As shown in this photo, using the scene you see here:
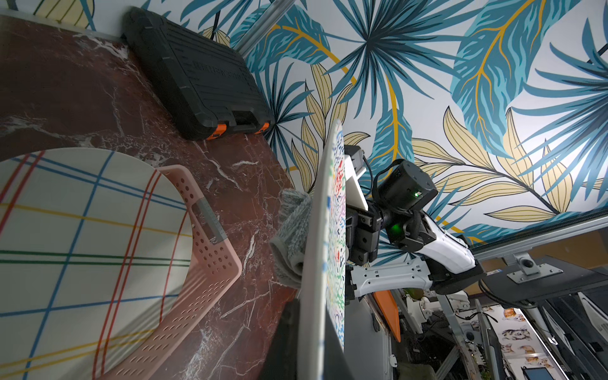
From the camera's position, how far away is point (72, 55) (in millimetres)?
375

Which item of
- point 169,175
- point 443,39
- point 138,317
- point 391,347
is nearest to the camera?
point 138,317

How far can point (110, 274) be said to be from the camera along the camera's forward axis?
27.0cm

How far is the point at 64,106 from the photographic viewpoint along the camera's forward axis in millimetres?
336

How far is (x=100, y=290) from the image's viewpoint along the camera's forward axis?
0.260 meters

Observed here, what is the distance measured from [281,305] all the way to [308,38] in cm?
77.5

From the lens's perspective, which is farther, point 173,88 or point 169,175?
point 173,88

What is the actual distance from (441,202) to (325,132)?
1.529ft

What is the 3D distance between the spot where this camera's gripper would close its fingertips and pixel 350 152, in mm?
211

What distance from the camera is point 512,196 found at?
2.171 feet

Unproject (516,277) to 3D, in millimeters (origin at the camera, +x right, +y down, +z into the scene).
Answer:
(685, 264, 681)

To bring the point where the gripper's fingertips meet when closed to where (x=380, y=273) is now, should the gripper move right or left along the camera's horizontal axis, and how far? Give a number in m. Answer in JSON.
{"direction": "right", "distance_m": 0.202}

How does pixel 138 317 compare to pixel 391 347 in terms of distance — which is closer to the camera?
pixel 138 317

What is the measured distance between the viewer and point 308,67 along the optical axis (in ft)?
2.439

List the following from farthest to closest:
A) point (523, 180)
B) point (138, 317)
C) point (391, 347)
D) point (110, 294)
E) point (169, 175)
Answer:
point (391, 347)
point (523, 180)
point (169, 175)
point (138, 317)
point (110, 294)

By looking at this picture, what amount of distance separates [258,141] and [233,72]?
0.215 metres

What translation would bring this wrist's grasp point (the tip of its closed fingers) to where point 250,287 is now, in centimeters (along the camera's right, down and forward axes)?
(-12.2, 15.9, 39.0)

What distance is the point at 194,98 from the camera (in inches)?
18.54

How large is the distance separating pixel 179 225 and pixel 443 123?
29.74 inches

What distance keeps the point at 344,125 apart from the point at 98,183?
67.3 centimetres

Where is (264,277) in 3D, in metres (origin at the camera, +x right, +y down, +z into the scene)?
(-0.096, 0.206, 0.534)

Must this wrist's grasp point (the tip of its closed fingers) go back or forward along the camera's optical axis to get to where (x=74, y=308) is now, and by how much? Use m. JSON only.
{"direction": "forward", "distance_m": 0.143}

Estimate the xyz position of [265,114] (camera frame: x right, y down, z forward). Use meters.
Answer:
(-0.129, -0.239, 0.727)

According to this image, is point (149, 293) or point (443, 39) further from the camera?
point (443, 39)

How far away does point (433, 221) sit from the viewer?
439mm

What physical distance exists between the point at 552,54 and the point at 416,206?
60.8 centimetres

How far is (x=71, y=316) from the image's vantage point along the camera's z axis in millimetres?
235
